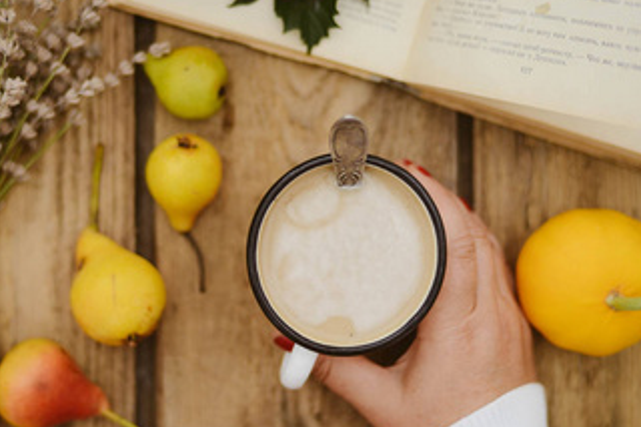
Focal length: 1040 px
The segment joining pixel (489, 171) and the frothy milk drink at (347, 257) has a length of 128 mm.
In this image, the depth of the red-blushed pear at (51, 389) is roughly 533 mm.
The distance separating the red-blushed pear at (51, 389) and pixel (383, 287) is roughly 182 mm.
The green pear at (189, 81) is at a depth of 535 mm.
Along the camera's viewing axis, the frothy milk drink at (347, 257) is 481 mm out.
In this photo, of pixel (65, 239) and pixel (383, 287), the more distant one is pixel (65, 239).
